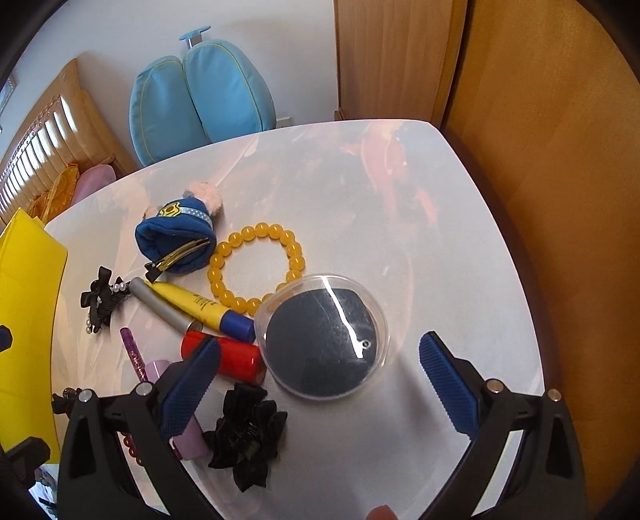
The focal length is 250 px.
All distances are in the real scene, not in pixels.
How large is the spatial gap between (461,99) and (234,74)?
54.7 cm

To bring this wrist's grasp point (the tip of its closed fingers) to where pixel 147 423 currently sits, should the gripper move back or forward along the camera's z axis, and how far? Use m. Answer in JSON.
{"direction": "back", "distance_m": 0.083}

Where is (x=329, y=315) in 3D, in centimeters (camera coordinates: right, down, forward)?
(0.4, 3.0, 14.5)

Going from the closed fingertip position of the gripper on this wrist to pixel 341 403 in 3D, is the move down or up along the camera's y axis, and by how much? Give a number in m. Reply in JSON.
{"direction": "down", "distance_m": 0.051}

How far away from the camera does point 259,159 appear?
0.239 m

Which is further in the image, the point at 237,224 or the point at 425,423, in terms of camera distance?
the point at 237,224

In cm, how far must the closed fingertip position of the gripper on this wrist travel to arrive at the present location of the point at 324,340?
1.1

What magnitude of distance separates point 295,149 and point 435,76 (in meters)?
0.215

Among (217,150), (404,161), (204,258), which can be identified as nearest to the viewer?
(204,258)

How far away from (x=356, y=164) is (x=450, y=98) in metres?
0.190

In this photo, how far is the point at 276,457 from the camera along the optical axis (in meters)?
0.121

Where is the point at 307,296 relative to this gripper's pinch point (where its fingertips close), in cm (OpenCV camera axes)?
(-1.1, -1.7, 2.2)

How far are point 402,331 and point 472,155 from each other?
0.796ft

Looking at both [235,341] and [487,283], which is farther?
[487,283]

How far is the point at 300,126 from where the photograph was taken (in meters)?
0.261

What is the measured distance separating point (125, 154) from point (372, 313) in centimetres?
136.5

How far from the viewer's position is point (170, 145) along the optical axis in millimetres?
556

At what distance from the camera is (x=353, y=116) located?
2.330ft

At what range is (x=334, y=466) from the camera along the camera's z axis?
117 mm

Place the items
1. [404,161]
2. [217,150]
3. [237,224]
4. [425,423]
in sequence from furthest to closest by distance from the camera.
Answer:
[217,150] > [404,161] > [237,224] > [425,423]

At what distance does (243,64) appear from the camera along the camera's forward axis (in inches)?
17.47

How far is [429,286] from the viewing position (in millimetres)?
166

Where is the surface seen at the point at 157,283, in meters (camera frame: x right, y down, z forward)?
(-0.130, 0.014, 0.159)

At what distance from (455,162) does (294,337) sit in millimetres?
240

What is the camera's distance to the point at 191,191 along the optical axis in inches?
7.39

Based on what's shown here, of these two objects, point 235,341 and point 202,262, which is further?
point 202,262

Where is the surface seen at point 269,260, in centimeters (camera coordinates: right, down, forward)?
(-4.1, -0.4, 18.3)
